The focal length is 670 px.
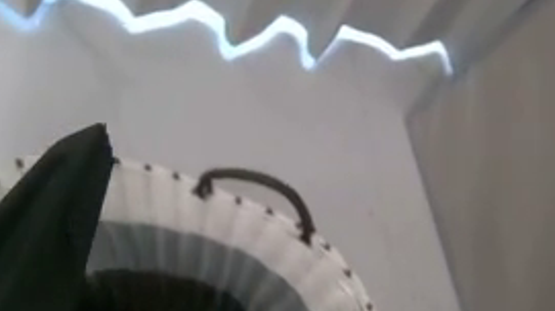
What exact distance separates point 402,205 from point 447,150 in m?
0.154

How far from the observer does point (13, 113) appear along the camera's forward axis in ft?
4.024

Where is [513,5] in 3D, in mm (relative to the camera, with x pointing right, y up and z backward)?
(519, 331, -1441)

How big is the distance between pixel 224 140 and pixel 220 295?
411mm

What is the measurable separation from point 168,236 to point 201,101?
53.0cm

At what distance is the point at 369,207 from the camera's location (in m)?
1.377

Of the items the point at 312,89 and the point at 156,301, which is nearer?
the point at 156,301

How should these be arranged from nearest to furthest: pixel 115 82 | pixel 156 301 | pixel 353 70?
1. pixel 156 301
2. pixel 115 82
3. pixel 353 70

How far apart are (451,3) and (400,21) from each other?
12.1 cm

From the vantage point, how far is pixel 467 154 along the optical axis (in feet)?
4.448

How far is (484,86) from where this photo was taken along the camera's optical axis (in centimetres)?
134.2

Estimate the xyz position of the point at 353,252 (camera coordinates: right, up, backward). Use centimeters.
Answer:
(15.1, -19.3, -131.3)

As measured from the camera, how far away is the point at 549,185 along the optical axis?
116.4cm

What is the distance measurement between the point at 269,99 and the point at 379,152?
269mm

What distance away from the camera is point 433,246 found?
1378mm

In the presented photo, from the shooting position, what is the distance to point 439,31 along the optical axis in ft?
5.155

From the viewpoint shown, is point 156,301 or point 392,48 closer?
point 156,301

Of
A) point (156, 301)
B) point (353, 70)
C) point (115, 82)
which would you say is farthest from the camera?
point (353, 70)

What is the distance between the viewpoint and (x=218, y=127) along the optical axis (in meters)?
1.351

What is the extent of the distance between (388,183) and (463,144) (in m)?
0.179

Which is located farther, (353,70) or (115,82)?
(353,70)

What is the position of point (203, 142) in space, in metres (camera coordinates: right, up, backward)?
(-0.145, 0.026, -1.324)

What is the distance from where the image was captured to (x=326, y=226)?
1323mm
